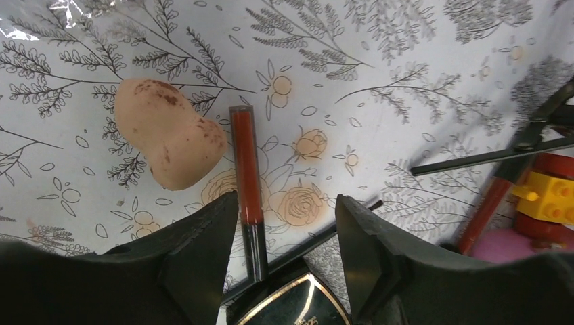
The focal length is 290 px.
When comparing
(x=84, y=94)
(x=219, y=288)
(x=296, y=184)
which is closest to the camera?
(x=219, y=288)

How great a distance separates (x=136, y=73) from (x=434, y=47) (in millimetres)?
173

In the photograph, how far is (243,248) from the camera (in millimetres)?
181

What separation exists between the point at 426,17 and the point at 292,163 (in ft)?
0.39

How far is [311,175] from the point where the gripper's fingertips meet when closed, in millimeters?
37

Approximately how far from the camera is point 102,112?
0.14 metres

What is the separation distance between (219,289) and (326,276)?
0.339 ft

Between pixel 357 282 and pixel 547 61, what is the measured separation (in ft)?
0.72

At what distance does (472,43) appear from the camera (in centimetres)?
18.5

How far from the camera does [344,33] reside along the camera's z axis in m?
0.16

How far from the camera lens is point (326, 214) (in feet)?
0.62

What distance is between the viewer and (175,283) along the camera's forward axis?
73mm

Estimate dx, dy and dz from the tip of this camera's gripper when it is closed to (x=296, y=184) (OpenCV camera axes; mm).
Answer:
(7, -7, 30)

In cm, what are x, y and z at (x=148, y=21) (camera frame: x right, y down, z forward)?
(-6.8, -7.0, 14.0)

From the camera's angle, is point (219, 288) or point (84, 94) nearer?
point (219, 288)

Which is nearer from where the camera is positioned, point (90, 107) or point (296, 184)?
point (90, 107)

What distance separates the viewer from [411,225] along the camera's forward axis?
0.685 feet

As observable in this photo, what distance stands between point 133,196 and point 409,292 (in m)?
0.15

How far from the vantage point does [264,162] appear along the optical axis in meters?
0.17

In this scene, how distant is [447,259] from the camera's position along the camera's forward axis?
0.07 m

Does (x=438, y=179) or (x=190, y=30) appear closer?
(x=190, y=30)

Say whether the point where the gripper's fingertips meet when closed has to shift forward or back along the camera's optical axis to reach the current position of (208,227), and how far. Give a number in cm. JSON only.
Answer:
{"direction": "back", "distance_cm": 4.9}

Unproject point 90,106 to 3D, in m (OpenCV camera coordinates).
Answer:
(-0.098, -0.029, 0.142)

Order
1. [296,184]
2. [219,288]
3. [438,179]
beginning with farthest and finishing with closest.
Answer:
[438,179] > [296,184] > [219,288]

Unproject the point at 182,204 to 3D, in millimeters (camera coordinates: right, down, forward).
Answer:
(-60, 22, 165)

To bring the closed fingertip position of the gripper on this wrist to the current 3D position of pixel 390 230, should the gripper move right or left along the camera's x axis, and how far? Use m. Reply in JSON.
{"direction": "right", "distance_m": 0.035}

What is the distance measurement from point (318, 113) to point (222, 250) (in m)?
0.09
